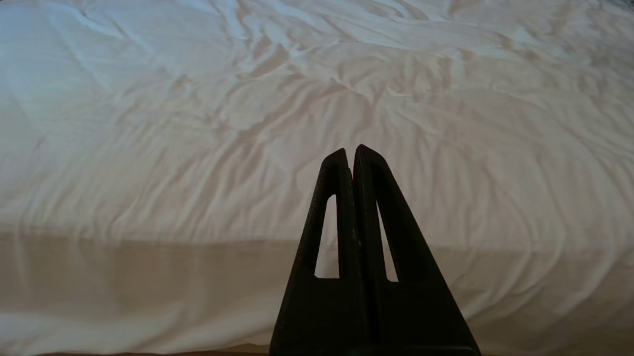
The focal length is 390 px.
Prompt: How far is the surface at <633, 347> from where the picture was taken (m)?
Response: 0.507

Prompt: Please tell me the depth of the surface at <615, 205> as seen from the camera. (Unit: m)
Response: 0.475

Prompt: Measure how far the surface at <190, 343> and the surface at <615, 205> are from each other. (Unit: m)
Response: 0.598

Prompt: Give me the direct distance from the surface at <633, 347> to the surface at <138, 135>. (Unit: m)
Response: 0.726

Prompt: Give the 3D distance separating the surface at <574, 197> and the surface at <167, 154>. (Unit: m)
Response: 0.527

Prompt: Work out how far the surface at <138, 135> is from the camera's viewpoint. (Unit: m)
Response: 0.526

Prompt: How far is the surface at <23, 135> from where the picture was taken (m)?
Response: 0.522

Prompt: How far away from the viewer does the surface at <574, 197> sit (m)?
Response: 0.485

